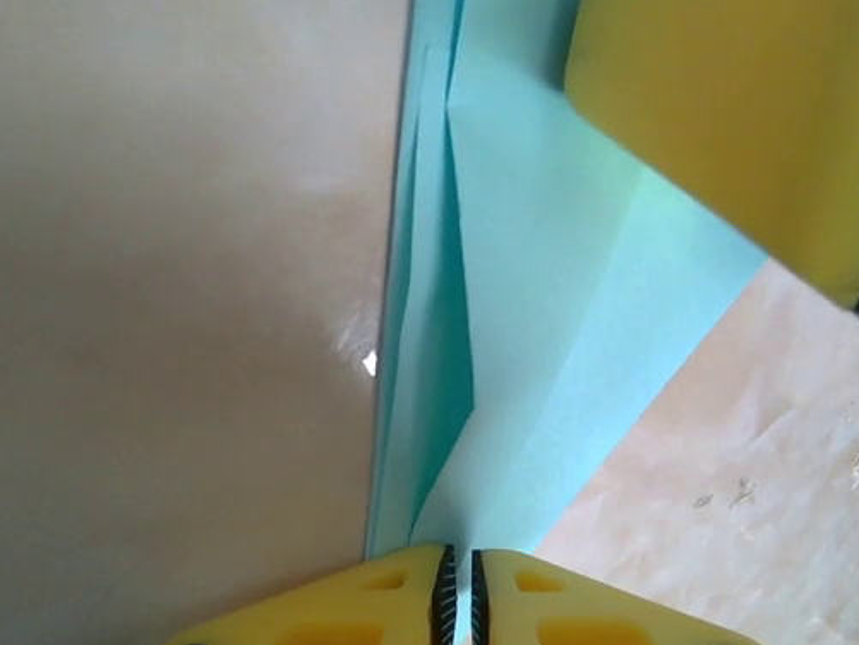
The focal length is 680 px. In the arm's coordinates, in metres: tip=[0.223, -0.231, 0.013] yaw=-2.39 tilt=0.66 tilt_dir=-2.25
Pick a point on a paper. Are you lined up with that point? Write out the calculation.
Paper: pixel (552, 311)
Spot straight below the gripper: (452, 571)
Gap right in the image ≈ 0.016 m
Gap up in the image ≈ 0.037 m
Image right, in the arm's axes = (cos(yaw), sin(yaw)) = (cos(-2.39), sin(-2.39)) = (-0.731, -0.683)
Image up, in the arm's axes = (-sin(yaw), cos(yaw)) = (0.683, -0.731)
Move = gap right × image right + gap up × image up = 0.016 × (-0.731, -0.683) + 0.037 × (0.683, -0.731) = (0.014, -0.038) m
Target = tip + move = (0.223, -0.231) + (0.014, -0.038) = (0.237, -0.269) m
Length of the move = √(0.014² + (-0.038)²) = 0.040 m
Lined up (within 0.02 m)? 0.040 ≥ 0.02, so no
